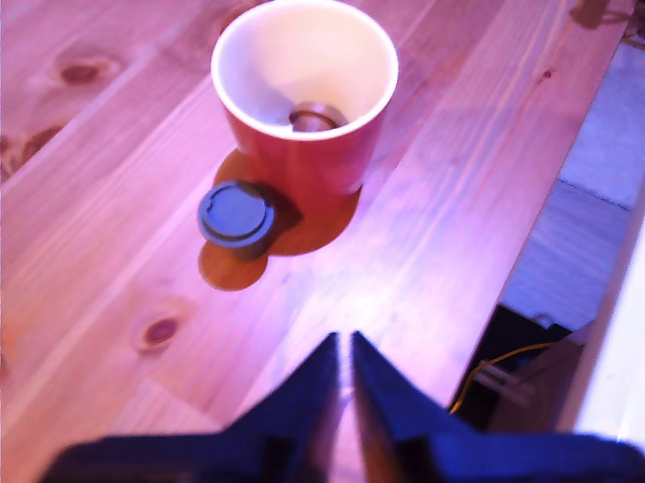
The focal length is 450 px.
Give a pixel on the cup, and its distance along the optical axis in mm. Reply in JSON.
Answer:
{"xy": [302, 161], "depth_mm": 205}

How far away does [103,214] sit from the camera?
257mm

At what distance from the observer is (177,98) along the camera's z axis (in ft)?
0.957

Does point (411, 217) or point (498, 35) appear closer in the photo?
point (411, 217)

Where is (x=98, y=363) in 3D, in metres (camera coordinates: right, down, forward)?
(-0.111, 0.058, 0.224)

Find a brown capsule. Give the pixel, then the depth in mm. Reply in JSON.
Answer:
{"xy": [314, 118], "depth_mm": 255}

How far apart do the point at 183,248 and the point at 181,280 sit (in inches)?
0.74

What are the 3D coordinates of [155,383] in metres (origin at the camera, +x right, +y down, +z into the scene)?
(-0.082, 0.067, 0.221)

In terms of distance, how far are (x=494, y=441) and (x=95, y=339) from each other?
223 mm

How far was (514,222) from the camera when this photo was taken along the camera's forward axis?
264 mm

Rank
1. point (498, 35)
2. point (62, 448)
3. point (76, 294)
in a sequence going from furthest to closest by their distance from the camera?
1. point (498, 35)
2. point (76, 294)
3. point (62, 448)

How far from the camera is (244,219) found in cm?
21.7

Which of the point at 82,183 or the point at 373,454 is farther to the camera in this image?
the point at 82,183

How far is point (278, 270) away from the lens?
248 mm

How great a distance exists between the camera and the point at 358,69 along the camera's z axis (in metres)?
0.234

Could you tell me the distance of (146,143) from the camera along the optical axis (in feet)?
0.909

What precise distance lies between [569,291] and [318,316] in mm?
1003

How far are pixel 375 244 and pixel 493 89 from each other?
14.1 cm

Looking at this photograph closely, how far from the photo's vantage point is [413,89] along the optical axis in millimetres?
302
